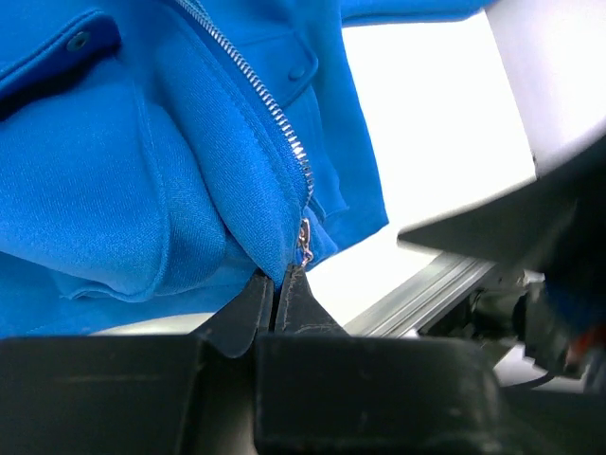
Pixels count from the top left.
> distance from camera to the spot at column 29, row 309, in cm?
About 22.9 cm
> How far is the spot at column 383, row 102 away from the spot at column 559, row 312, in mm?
About 309 mm
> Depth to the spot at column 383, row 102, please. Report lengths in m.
About 0.421 m
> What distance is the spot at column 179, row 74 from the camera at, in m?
About 0.144 m
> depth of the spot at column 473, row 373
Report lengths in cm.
About 3.2 cm
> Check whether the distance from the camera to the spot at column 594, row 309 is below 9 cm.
No
